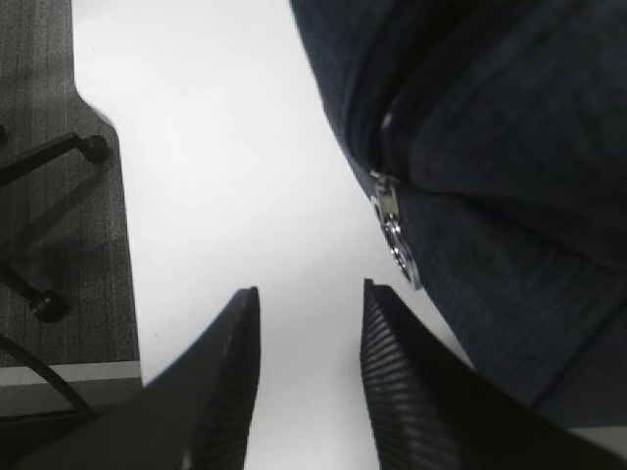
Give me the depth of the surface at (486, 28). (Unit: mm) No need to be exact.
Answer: About 62 millimetres.
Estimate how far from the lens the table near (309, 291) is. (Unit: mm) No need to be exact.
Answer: About 203 millimetres.
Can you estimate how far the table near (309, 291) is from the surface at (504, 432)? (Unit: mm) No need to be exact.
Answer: About 143 millimetres.
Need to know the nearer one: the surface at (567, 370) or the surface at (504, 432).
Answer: The surface at (504, 432).
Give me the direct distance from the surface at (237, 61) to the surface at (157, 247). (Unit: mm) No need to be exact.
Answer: About 122 millimetres.
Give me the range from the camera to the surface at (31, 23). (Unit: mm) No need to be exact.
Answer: About 1875 millimetres.
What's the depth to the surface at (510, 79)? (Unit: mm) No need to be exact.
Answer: About 61 millimetres.
